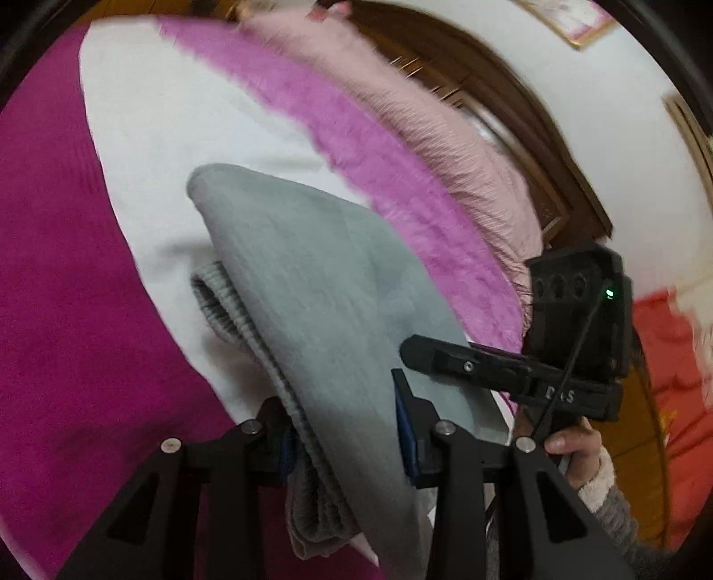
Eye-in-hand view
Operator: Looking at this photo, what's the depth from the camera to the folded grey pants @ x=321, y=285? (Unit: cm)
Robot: 10.9
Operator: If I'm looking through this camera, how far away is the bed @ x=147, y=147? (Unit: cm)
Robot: 17.7
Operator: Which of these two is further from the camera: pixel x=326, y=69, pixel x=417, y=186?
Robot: pixel x=326, y=69
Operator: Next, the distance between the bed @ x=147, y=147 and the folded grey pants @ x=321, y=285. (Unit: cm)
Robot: 23.8
